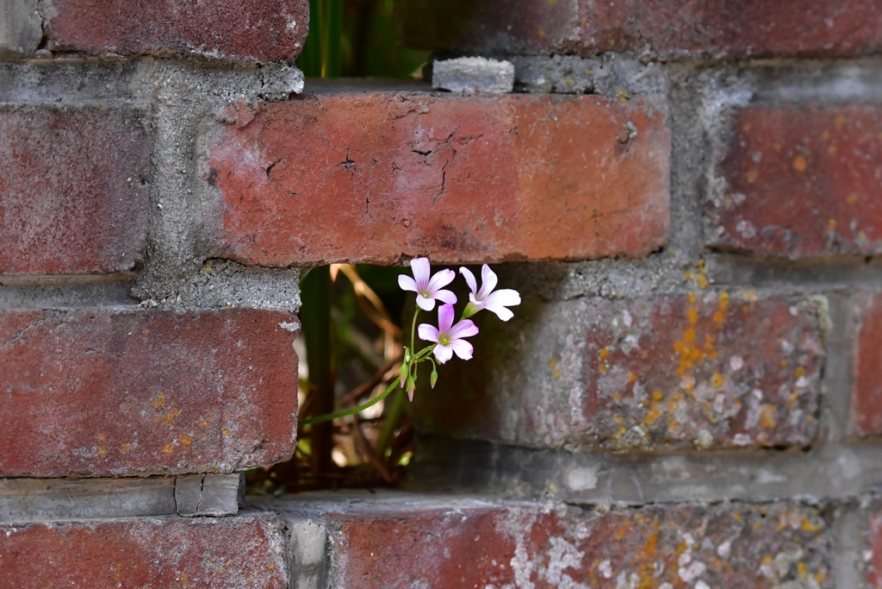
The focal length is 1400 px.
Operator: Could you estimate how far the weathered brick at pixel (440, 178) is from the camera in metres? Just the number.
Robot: 0.618
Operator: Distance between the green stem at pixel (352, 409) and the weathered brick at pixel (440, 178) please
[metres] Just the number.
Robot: 0.110
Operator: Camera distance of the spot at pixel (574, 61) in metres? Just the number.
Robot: 0.645
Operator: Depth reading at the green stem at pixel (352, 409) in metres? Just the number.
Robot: 0.627
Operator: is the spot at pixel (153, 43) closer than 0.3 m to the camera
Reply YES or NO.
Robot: NO
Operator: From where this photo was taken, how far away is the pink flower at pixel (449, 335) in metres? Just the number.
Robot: 0.622
